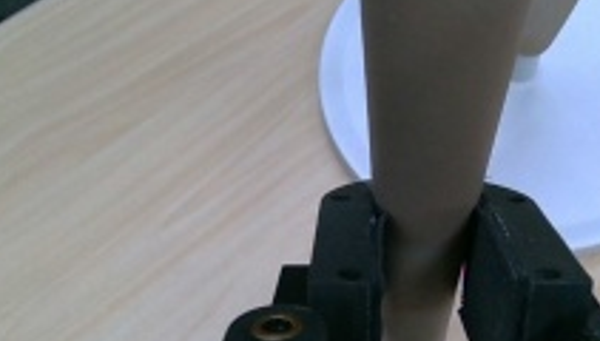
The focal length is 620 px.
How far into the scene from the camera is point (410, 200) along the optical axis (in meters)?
0.093

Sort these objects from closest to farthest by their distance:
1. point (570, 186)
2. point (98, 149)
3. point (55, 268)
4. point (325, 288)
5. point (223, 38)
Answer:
1. point (325, 288)
2. point (570, 186)
3. point (55, 268)
4. point (98, 149)
5. point (223, 38)

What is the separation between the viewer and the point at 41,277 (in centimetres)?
30.8

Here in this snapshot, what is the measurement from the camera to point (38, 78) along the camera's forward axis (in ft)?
1.217

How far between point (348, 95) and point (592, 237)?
0.140 metres

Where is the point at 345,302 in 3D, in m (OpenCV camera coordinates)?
(0.006, 0.017, 0.078)

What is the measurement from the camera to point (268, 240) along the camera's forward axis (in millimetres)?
301

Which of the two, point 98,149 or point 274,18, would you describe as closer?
point 98,149

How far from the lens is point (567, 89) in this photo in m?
0.308

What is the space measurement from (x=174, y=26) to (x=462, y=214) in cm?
31.1

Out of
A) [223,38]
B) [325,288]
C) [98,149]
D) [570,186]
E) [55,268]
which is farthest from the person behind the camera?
[223,38]

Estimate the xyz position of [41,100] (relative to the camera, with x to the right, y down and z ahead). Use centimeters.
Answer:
(-14.0, -3.7, 36.3)

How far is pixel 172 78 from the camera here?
1.177ft

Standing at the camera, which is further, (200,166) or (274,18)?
(274,18)

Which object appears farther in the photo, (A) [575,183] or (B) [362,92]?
(B) [362,92]

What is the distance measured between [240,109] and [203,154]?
33mm

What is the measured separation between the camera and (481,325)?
3.65 inches

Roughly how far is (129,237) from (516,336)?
10.22 inches

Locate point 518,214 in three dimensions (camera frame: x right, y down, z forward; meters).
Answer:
(0.035, 0.007, 0.094)

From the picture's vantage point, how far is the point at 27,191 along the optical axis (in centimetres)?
33.4

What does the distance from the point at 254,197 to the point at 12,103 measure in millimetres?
151

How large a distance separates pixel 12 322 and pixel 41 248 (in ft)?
0.123

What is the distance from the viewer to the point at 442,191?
90mm
